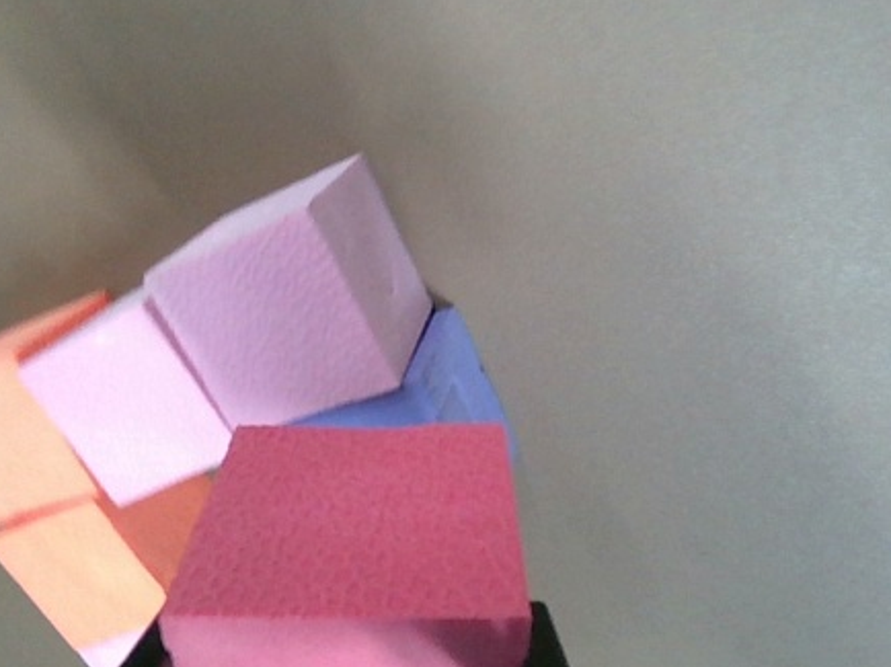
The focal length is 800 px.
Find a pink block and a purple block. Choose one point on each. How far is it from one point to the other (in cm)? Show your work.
Pink block: pixel (298, 302), depth ≈ 23.2 cm
Purple block: pixel (115, 384), depth ≈ 25.9 cm
Offset in the image plane ≈ 6.8 cm
Depth offset = 25.9 - 23.2 = 2.7 cm
Straight-line distance = √(offset in the image plane² + depth offset²) = √(6.8² + 2.7²) = 7.3 cm
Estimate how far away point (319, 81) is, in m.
0.26
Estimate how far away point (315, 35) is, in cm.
25.6
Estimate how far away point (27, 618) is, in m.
0.42
